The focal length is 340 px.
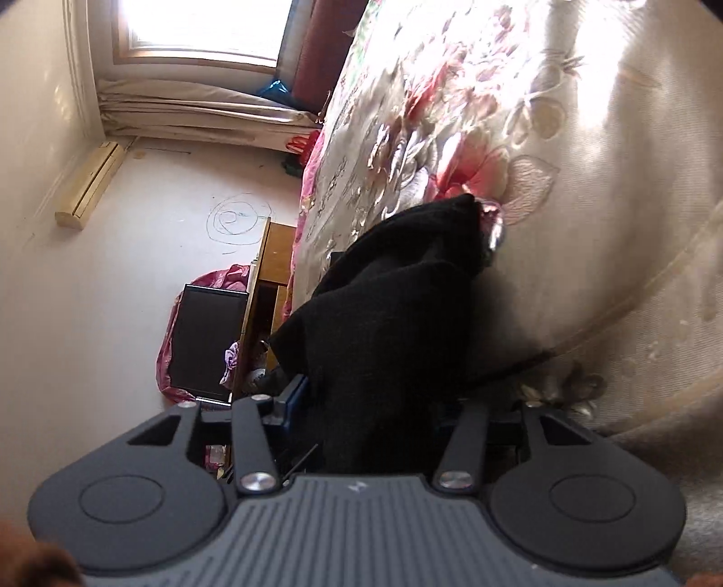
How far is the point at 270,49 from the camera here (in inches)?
69.47

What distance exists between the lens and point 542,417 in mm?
76

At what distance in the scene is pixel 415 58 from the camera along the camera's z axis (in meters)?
0.260

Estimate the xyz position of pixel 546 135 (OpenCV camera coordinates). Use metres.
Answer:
(0.066, -0.059, 0.092)

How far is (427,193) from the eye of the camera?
0.621 ft

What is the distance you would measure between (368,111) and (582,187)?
0.421 m

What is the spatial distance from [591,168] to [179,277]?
2189mm

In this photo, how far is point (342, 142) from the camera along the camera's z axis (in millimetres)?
542

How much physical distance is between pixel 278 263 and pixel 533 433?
5.267 ft

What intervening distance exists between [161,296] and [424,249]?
2092 millimetres

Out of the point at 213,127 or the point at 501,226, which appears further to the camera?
the point at 213,127

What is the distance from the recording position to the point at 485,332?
11.3cm

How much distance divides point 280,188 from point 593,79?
256.8cm

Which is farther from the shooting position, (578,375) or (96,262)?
(96,262)

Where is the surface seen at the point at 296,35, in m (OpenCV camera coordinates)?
(-0.391, -1.720, 1.600)

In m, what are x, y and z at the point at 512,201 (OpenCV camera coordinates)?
(0.056, -0.038, 0.109)

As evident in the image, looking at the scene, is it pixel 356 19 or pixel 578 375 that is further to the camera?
pixel 356 19

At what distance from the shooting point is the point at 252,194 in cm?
231.1

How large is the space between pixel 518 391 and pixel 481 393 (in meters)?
0.018

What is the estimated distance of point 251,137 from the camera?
2.138 metres

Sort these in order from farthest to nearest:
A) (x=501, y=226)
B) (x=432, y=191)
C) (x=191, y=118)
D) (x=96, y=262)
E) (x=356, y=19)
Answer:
(x=191, y=118) > (x=96, y=262) > (x=356, y=19) > (x=432, y=191) > (x=501, y=226)

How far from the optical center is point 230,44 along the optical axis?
1696 millimetres

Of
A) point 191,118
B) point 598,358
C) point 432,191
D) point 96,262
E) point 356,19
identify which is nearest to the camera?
point 598,358
